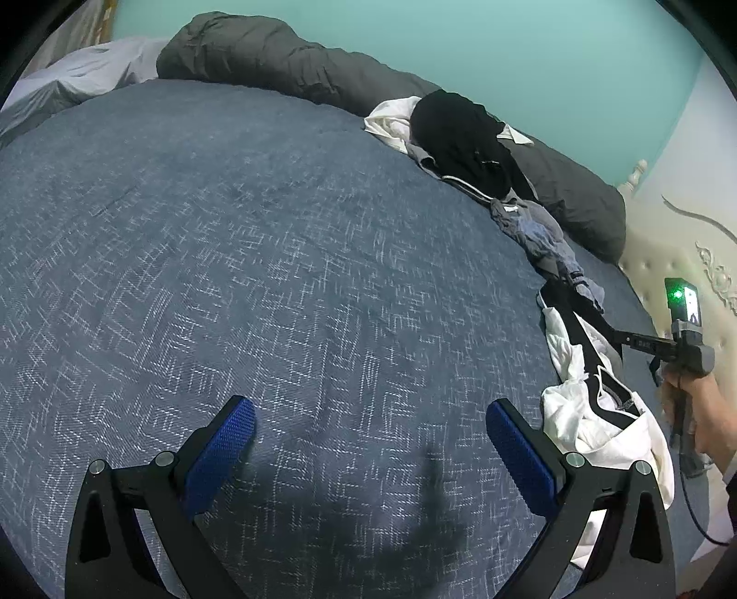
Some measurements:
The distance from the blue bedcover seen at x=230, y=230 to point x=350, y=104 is 66.1 cm.
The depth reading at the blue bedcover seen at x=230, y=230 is 20.2 cm.
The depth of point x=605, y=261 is 89.1 cm.
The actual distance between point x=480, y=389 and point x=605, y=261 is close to 117.5 cm.
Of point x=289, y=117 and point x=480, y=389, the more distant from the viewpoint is point x=289, y=117.
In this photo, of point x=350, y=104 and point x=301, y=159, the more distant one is point x=350, y=104.
